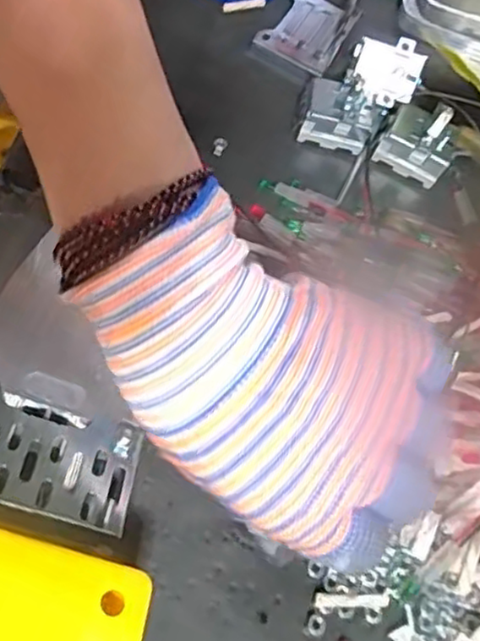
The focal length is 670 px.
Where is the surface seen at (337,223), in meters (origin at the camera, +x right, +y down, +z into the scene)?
(0.047, -0.049, 0.334)

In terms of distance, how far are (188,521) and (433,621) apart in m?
0.100

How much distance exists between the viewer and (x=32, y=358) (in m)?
0.257

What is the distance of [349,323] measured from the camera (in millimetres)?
219

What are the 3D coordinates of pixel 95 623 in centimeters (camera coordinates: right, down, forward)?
(-4.6, 9.2, 21.8)

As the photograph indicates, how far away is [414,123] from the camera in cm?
35.9

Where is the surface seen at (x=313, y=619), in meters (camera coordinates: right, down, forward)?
(0.026, 0.111, 0.274)

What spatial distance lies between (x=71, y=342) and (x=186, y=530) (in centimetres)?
8.6

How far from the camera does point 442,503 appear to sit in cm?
29.1

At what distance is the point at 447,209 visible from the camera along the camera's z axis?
0.370m

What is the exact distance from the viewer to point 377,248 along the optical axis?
327 mm

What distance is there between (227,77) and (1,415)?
22.9 centimetres

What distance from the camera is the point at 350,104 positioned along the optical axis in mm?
346

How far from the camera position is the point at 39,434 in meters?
0.247

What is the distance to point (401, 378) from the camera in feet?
0.754

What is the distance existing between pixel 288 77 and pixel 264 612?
10.77 inches
